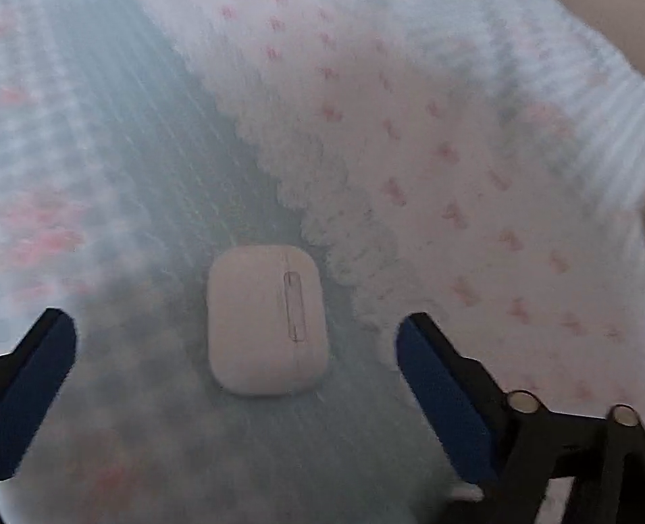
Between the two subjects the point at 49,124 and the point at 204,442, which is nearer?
the point at 204,442

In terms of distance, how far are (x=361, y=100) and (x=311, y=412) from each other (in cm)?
21.0

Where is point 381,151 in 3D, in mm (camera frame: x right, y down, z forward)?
(39, -69, 259)

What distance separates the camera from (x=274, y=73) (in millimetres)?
271

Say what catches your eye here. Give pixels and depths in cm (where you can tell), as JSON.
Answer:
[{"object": "bedspread", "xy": [407, 71], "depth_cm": 30.6}, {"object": "white earbud case", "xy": [267, 319]}]

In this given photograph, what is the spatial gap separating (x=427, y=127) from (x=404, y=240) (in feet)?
0.346

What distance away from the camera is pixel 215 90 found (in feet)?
0.827

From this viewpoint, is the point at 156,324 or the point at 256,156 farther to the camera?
the point at 256,156

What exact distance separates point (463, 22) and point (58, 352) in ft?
1.430

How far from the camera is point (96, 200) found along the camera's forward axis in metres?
0.192

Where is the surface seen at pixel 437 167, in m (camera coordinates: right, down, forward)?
(0.079, -0.060, 0.266)

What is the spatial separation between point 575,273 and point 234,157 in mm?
239

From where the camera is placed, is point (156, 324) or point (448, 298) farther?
point (448, 298)

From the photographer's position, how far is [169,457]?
0.144 m

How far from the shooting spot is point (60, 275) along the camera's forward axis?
16.7 centimetres

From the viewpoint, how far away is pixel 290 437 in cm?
16.1

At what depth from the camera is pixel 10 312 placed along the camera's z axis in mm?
150

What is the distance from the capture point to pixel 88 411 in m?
0.142
